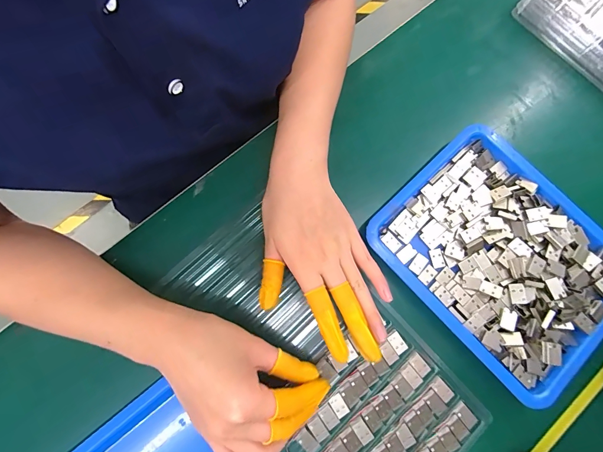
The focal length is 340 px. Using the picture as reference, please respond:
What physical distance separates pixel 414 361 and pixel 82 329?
0.28 metres

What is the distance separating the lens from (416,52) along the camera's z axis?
37.1cm

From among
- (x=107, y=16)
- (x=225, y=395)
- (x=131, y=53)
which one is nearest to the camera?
(x=107, y=16)

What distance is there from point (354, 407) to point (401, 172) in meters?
0.23

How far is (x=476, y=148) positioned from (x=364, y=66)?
153 mm

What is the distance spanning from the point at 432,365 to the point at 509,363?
0.218 feet

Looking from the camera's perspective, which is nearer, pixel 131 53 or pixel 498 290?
pixel 131 53

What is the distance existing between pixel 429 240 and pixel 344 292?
4.20 inches

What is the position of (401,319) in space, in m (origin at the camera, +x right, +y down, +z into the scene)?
(0.095, 0.088, 0.318)

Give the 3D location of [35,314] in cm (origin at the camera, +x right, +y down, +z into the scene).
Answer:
(-21.1, 6.9, 28.0)

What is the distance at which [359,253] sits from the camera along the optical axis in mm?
293

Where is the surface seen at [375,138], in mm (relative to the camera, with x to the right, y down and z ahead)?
(83, -98, 365)

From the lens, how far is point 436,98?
0.37 m

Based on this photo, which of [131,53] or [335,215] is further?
[335,215]

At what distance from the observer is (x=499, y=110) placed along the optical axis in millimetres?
361

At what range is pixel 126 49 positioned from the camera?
0.17 metres

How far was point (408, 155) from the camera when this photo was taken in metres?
0.36

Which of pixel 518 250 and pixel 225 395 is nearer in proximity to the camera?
pixel 225 395

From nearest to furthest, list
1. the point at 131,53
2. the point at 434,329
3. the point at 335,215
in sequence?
the point at 131,53 → the point at 335,215 → the point at 434,329

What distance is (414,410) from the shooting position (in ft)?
0.98

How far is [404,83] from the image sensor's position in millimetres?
370

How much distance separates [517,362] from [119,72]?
37.0 centimetres

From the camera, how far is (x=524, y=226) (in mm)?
308
